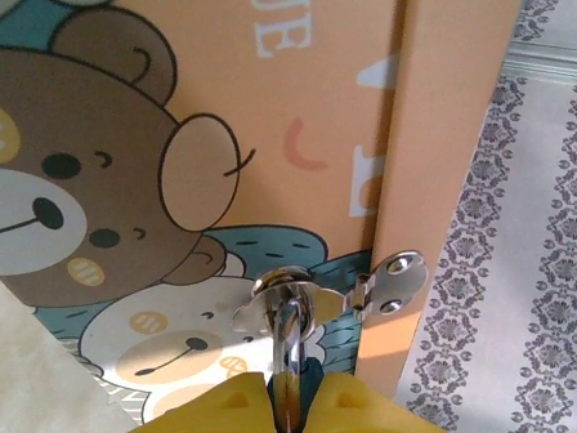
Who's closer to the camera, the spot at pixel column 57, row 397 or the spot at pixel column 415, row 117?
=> the spot at pixel column 415, row 117
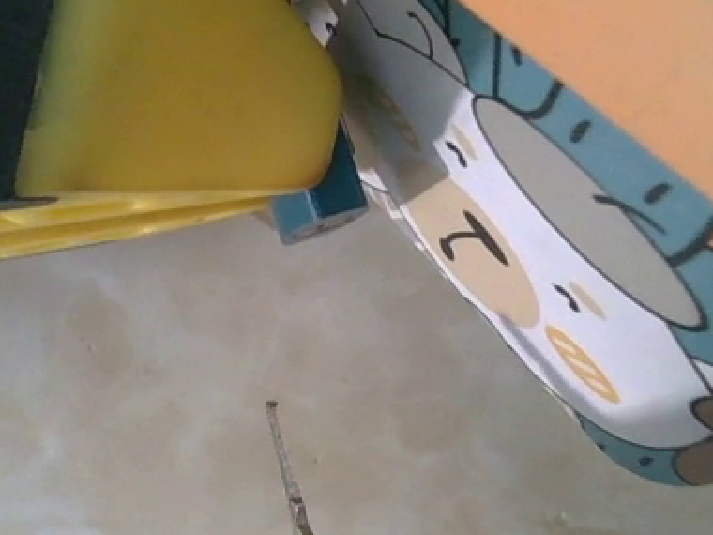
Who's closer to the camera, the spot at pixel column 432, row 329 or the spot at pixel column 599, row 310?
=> the spot at pixel column 599, row 310
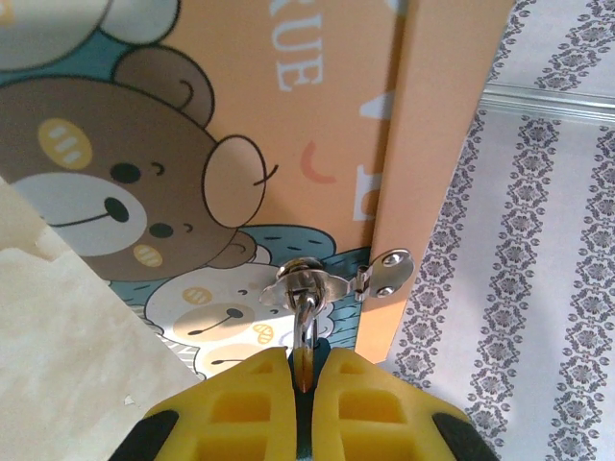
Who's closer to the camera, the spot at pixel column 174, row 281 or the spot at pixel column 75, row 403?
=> the spot at pixel column 174, row 281
